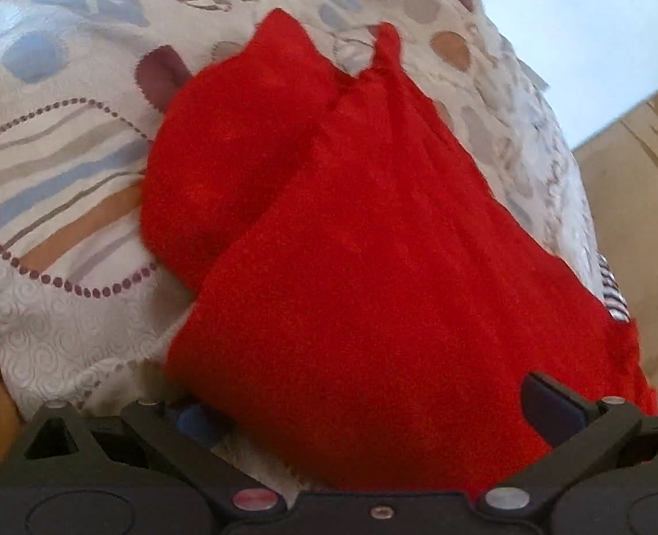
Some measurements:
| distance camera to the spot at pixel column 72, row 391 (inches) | 4.0 |
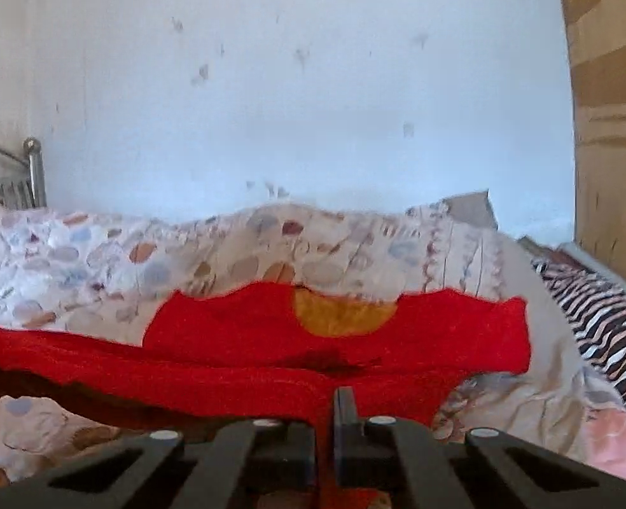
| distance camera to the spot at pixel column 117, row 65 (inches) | 69.8 |
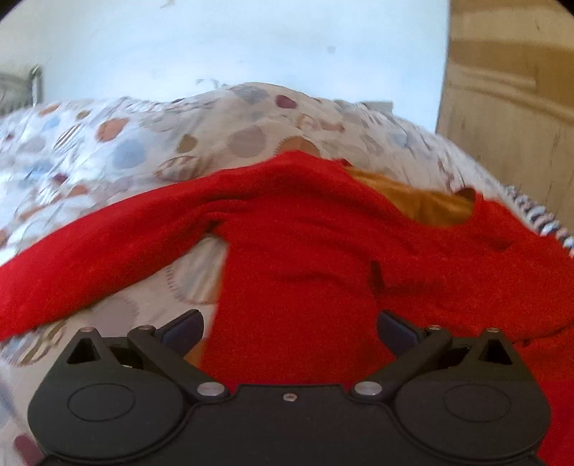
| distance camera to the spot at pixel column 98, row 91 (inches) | 37.1 |
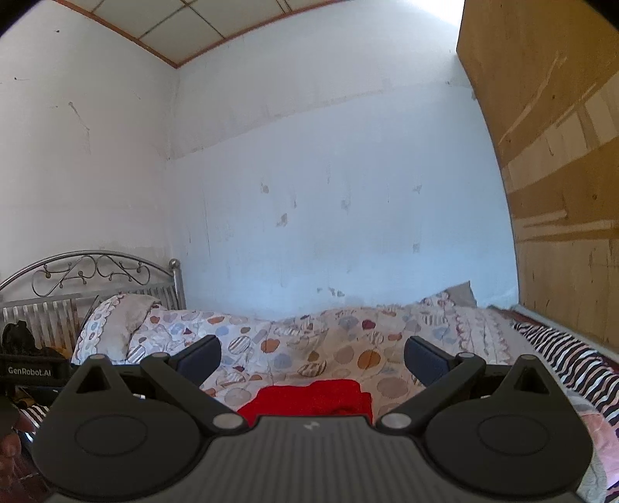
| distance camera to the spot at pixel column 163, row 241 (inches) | 76.6 |
